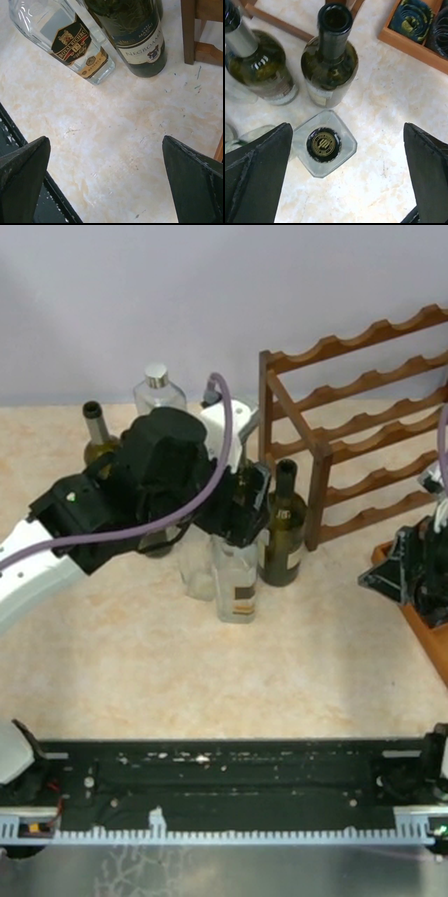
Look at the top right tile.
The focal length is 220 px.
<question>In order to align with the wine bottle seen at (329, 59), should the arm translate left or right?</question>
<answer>left</answer>
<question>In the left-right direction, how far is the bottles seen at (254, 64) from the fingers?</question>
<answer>0.107 metres to the left</answer>
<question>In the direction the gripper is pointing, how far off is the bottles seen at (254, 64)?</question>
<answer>around 0.113 metres</answer>
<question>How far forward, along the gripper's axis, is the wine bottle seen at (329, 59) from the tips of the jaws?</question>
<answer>around 0.106 metres</answer>
